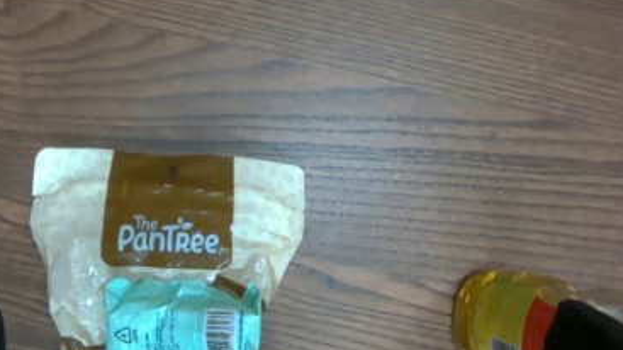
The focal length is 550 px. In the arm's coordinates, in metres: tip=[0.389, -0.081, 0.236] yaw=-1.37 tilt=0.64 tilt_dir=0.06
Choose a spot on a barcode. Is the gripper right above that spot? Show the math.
Barcode: pixel (221, 318)
Where the gripper would land: (218, 262)
Error right in the picture ≈ 0.002 m
Error up in the picture ≈ -0.026 m
Picture right, in the arm's axes = (cos(yaw), sin(yaw)) = (cos(-1.37), sin(-1.37)) = (0.199, -0.980)
Picture up, in the arm's axes = (-sin(yaw), cos(yaw)) = (0.980, 0.199)
Move = error right × picture right + error up × picture up = 0.002 × (0.199, -0.980) + (-0.026) × (0.980, 0.199) = (-0.025, -0.007) m
New position = tip + move = (0.389, -0.081) + (-0.025, -0.007) = (0.364, -0.088) m
Length of the move = √((-0.025)² + (-0.007)²) = 0.026 m
Lined up (within 0.02 m)? 0.026 ≥ 0.02, so no
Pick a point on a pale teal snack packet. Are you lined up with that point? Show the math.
Pale teal snack packet: pixel (184, 328)
Where the gripper would land: (218, 262)
Error right in the picture ≈ -0.016 m
Error up in the picture ≈ -0.030 m
Picture right, in the arm's axes = (cos(yaw), sin(yaw)) = (cos(-1.37), sin(-1.37)) = (0.199, -0.980)
Picture up, in the arm's axes = (-sin(yaw), cos(yaw)) = (0.980, 0.199)
Move = error right × picture right + error up × picture up = -0.016 × (0.199, -0.980) + (-0.030) × (0.980, 0.199) = (-0.033, 0.010) m
New position = tip + move = (0.389, -0.081) + (-0.033, 0.010) = (0.356, -0.071) m
Length of the move = √((-0.033)² + 0.010²) = 0.034 m
Lined up (within 0.02 m)? 0.034 ≥ 0.02, so no
